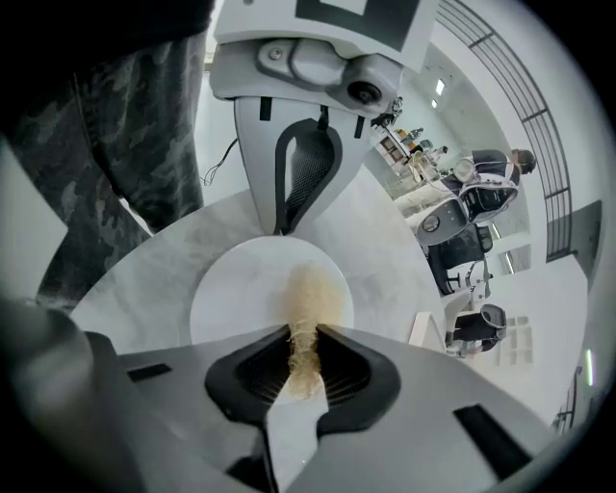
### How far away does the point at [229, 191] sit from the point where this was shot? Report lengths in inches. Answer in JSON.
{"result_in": 39.6}

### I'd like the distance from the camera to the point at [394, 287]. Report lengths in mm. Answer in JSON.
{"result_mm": 234}

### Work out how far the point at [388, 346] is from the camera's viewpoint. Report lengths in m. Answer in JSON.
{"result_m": 0.062}

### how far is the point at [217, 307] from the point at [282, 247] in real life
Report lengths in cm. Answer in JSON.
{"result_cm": 7.9}

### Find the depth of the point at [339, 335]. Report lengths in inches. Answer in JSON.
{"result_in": 3.4}

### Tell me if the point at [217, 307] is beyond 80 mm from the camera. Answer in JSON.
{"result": true}

